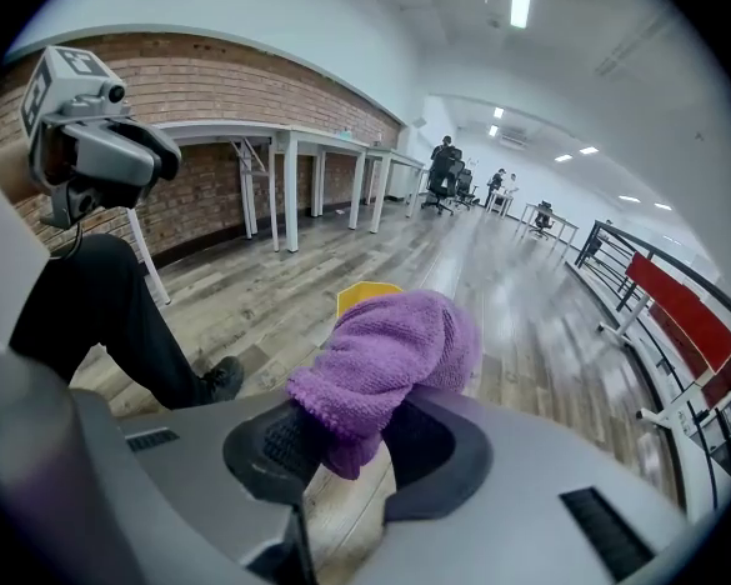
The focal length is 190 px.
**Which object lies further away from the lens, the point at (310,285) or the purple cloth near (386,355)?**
point at (310,285)

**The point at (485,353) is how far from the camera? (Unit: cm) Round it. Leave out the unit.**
75

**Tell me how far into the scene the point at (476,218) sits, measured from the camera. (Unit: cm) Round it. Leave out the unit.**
373

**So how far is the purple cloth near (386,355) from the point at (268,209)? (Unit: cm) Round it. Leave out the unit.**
175

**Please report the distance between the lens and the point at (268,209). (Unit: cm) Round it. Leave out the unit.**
143

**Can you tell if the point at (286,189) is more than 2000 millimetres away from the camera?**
No.

